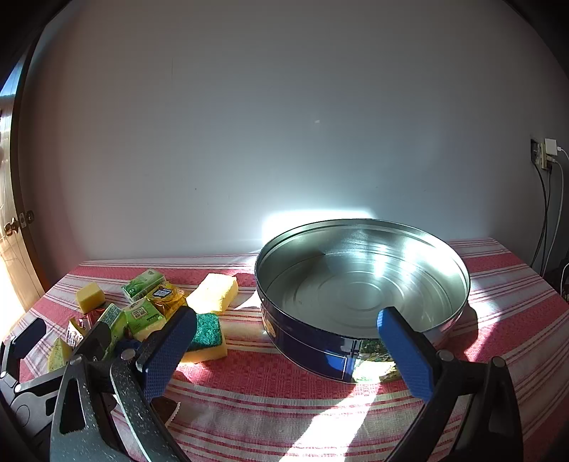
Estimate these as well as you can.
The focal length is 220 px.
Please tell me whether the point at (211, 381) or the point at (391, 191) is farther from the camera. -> the point at (391, 191)
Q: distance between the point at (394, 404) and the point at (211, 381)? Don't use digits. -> one hundred seventy-six millimetres
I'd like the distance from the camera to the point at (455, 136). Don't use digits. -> two hundred ninety-eight millimetres
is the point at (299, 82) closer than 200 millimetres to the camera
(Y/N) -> N
